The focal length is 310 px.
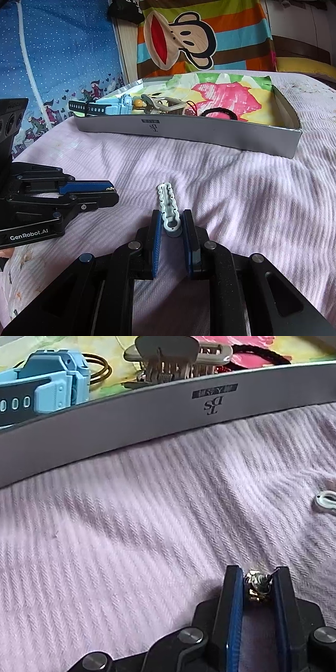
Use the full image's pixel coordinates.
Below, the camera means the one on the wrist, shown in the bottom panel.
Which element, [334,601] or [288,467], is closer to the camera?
[334,601]

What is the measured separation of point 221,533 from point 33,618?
0.272 ft

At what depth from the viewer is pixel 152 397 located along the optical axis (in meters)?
0.134

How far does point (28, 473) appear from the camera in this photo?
14.2 cm

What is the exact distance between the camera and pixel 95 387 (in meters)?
0.198

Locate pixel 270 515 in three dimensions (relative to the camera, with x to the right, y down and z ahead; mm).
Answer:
(45, 5, 133)

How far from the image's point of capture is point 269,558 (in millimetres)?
120

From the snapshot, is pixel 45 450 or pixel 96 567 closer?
pixel 96 567

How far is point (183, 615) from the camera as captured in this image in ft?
0.334

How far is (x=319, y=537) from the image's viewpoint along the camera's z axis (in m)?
0.121

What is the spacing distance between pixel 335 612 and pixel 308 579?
0.019m

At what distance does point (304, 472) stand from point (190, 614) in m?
0.093

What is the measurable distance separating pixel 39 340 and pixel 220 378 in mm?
248

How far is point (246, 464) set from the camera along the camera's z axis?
0.149 m

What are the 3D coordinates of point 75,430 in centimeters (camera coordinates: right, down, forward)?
(-4.3, -3.2, 13.4)

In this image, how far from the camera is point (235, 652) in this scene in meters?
0.078

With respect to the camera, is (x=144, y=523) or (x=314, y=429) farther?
(x=314, y=429)
